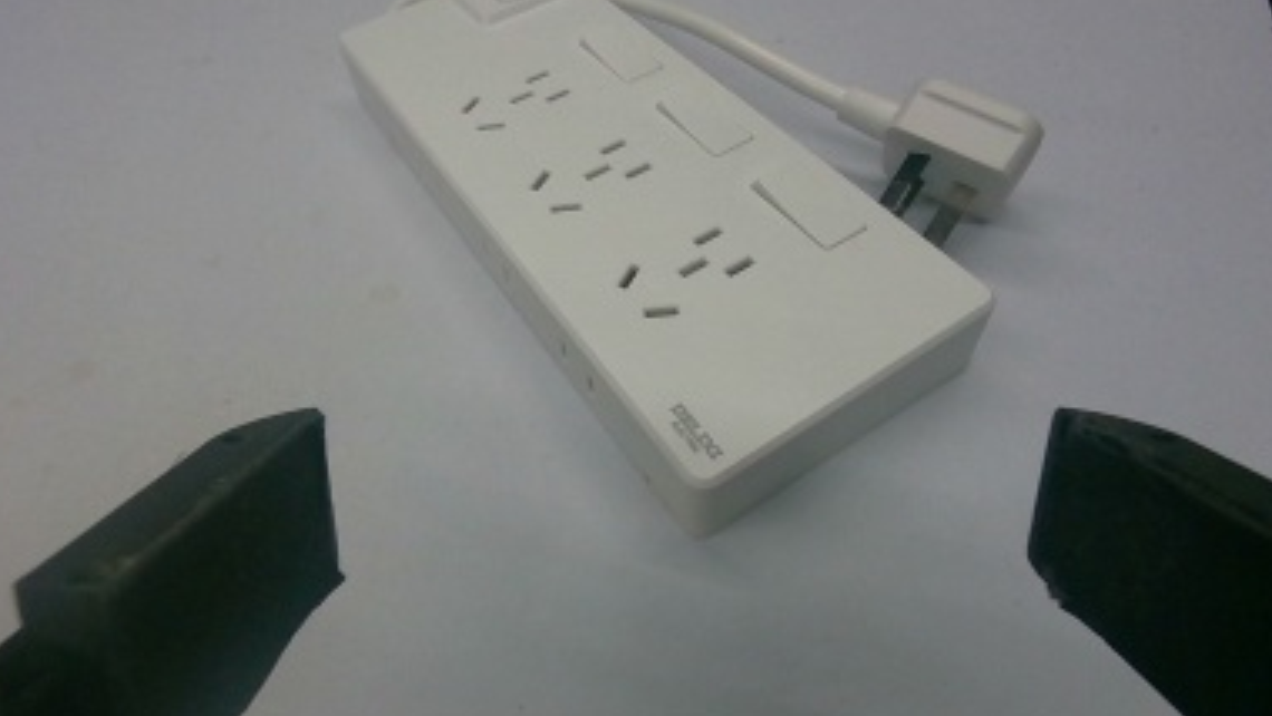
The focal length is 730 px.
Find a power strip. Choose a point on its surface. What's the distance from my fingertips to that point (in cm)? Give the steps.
Where the fingertips would meet: at (668, 429), depth ≈ 11.2 cm
Power strip: at (748, 312), depth ≈ 16.7 cm
Ahead = object depth - fingertip depth = 16.7 - 11.2 = 5.5 cm
Right of the fingertips ≈ 2.3 cm
Down from the fingertips ≈ -2.4 cm
Total distance = √(ahead² + right² + down²) = √(5.5² + 2.3² + (-2.4)²) = 6.4 cm
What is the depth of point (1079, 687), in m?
0.139
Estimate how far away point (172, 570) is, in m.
0.063
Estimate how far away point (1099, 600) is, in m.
0.082
